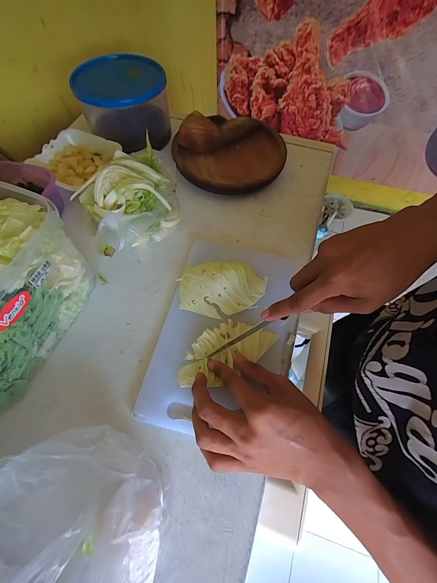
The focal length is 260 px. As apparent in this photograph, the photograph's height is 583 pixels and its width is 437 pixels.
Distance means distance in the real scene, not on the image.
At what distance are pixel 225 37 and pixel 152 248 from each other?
1301 millimetres

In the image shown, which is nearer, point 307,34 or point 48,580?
point 48,580

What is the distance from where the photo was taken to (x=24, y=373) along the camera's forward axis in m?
0.277

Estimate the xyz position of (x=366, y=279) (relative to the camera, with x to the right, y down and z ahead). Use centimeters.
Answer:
(12.6, -1.0, 22.2)

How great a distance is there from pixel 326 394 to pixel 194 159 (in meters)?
0.427

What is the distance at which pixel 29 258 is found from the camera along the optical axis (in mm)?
239

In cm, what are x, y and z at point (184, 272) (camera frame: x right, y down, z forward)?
(-4.6, -2.6, 35.1)

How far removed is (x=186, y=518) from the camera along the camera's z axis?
243 millimetres

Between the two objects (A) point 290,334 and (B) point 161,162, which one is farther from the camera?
(B) point 161,162

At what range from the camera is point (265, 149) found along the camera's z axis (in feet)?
1.478

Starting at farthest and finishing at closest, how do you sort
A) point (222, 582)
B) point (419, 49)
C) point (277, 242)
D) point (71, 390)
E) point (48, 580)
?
point (419, 49)
point (277, 242)
point (71, 390)
point (222, 582)
point (48, 580)

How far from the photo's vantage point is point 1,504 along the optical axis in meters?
0.210

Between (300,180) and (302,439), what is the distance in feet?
1.308

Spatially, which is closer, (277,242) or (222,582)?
(222,582)

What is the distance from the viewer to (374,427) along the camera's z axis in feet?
0.973

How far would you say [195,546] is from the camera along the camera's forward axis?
0.236 meters

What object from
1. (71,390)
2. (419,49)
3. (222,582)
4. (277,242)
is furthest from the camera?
(419,49)

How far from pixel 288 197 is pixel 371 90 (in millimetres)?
1165

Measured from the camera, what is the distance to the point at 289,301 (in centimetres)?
26.6

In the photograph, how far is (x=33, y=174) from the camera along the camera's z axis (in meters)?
0.395

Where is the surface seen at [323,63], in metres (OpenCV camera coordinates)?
(0.461, -1.001, 1.142)

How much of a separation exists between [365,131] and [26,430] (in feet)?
5.479

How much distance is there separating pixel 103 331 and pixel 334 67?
146.3 centimetres
